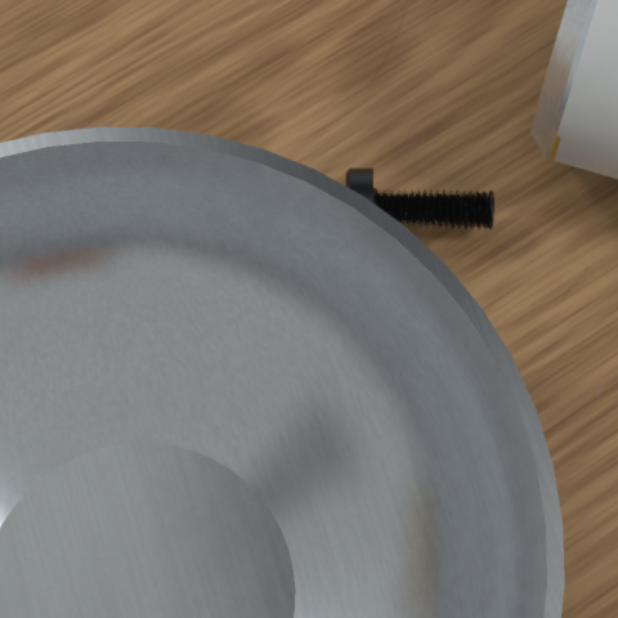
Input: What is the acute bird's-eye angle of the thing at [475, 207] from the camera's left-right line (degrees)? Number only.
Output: 2
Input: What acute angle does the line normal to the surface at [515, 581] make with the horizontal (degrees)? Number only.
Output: 21
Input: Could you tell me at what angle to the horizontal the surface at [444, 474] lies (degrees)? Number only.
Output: 43
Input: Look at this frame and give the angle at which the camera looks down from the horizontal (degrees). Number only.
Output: 71
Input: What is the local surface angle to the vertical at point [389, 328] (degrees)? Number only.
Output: 35
